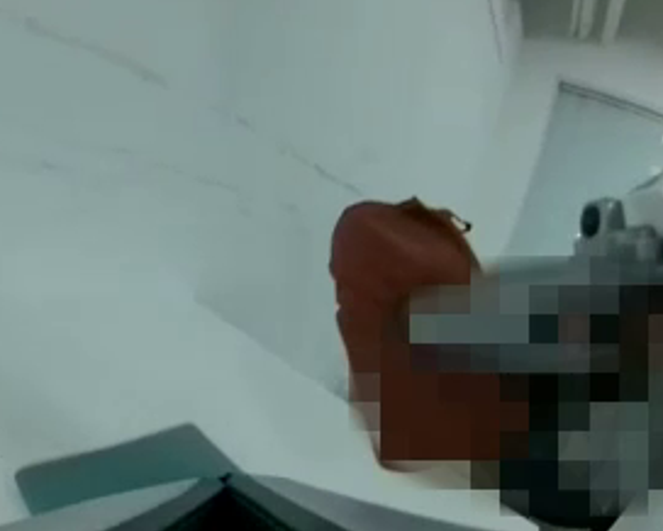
1. checking depth order, the surface at (176, 364) or the notebook seen at (123, 468) nearer the camera?
the notebook seen at (123, 468)
2. Along the viewing direction, how far away is the surface at (274, 103)?
62.3 cm
3. Is the cloth seen at (396, 325) less than 8 cm out from the lens?
no
4. How far apart are the surface at (176, 364) and the notebook seen at (123, 468) in real space, point to point?
19.0 cm
5. I need the actual distance from the surface at (274, 103) to the cloth seen at (396, 325), not the on-screen one.
55.4 cm
6. What's the camera's distance to the surface at (427, 288)?
19.0 cm
7. Estimate how far the surface at (427, 288) lies from the surface at (125, 330) in the physical scene.
37.1 cm
